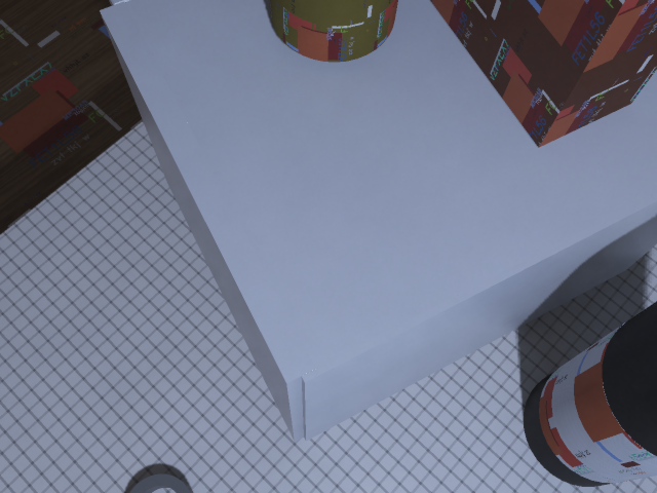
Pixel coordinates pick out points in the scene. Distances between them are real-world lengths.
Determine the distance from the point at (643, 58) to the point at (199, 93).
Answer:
~23.2 cm
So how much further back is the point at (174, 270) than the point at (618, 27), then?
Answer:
Estimated 27.7 cm.
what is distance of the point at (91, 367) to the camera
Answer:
About 53.8 cm from the camera.
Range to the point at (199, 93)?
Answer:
38.8 cm.
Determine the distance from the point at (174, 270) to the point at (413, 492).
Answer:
Approximately 25.7 cm.
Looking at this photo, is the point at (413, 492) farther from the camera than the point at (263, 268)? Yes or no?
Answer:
yes
